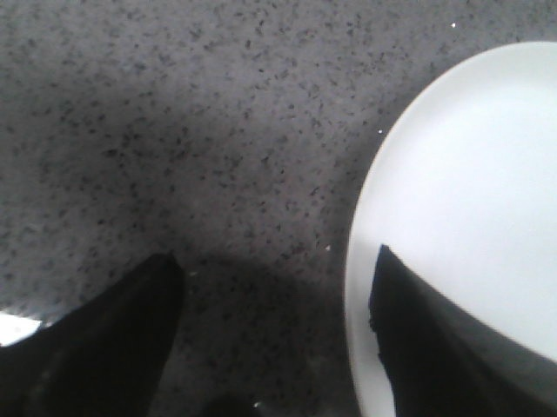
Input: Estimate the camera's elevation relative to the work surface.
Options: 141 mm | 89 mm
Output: 141 mm
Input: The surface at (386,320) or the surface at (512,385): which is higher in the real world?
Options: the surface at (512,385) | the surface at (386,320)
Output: the surface at (512,385)
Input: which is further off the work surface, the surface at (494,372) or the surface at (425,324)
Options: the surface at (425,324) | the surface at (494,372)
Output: the surface at (494,372)
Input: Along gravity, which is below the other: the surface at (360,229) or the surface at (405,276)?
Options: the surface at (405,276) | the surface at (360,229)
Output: the surface at (360,229)
